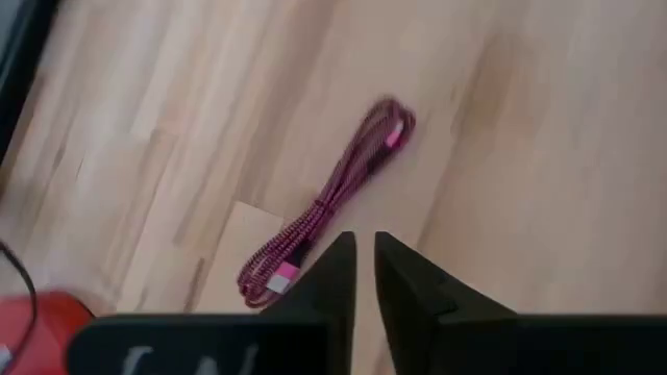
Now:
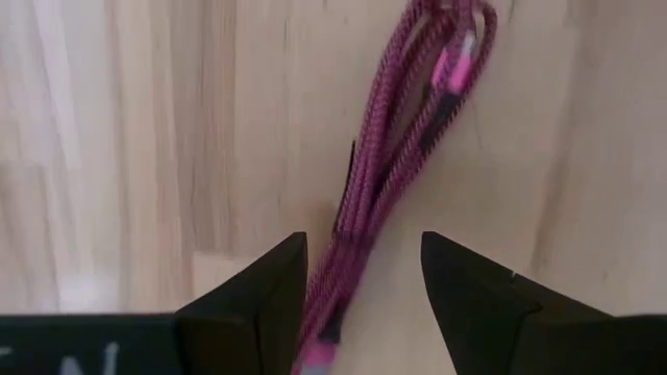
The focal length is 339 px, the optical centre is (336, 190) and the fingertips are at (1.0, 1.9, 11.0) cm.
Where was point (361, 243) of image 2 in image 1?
[326, 209]
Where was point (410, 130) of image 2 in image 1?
[363, 161]
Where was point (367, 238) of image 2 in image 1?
[330, 207]
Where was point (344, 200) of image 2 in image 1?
[324, 188]
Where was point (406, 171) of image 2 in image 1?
[357, 180]
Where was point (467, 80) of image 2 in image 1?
[396, 142]
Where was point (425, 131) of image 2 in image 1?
[370, 161]
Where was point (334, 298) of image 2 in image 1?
[302, 235]
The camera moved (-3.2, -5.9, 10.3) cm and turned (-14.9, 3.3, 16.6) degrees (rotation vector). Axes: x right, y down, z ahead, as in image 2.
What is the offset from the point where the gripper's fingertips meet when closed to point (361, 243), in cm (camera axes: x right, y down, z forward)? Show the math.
Same point in image 1: (326, 209)
Lens distortion: small
Corrected for the turn = (326, 209) rotated by (14.9, -3.3, -16.6) degrees = (299, 126)
Parallax in y = 126 - 243 = -117 px
Pixels from centre = 126 - 190 = -64 px
Depth = (focal length · move down - pixels from centre · move ahead) / parallax = (339 · (-5.9) - (-64) · 10.3) / (-117) = (-2000.1 - (-659.2)) / (-117) = -1340.9 / (-117) = 11.5 cm
Right of the camera = (x - centre x) · depth / focal length = (361 - 336) · 11.5 / 339 = 0.8 cm
Down from the camera = (y - centre y) · depth / focal length = (243 - 190) · 11.5 / 339 = 1.8 cm
Offset = (right, down, depth) - fingertips = (0.8, 1.8, 11.5) - (1.0, 1.9, 11.0) = (-0.2, -0.1, 0.5) cm
If I closed now, would that point be between the fingertips? maybe
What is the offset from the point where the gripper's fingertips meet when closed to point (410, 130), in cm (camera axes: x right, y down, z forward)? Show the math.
Same point in image 1: (363, 161)
Lens distortion: small
Corrected for the turn = (363, 161) rotated by (14.9, -3.3, -16.6) degrees = (321, 65)
Parallax in x = 321 - 410 = -89 px
Pixels from centre = 321 - 336 = -15 px
Depth = (focal length · move right - pixels from centre · move ahead) / parallax = (339 · (-3.2) - (-15) · 10.3) / (-89) = (-1084.8 - (-154.5)) / (-89) = -930.3 / (-89) = 10.5 cm
Right of the camera = (x - centre x) · depth / focal length = (410 - 336) · 10.5 / 339 = 2.3 cm
Down from the camera = (y - centre y) · depth / focal length = (130 - 190) · 10.5 / 339 = -1.9 cm
Offset = (right, down, depth) - fingertips = (2.3, -1.9, 10.5) - (1.0, 1.9, 11.0) = (1.3, -3.8, -0.5) cm
If I closed now, would that point be between the fingertips? no
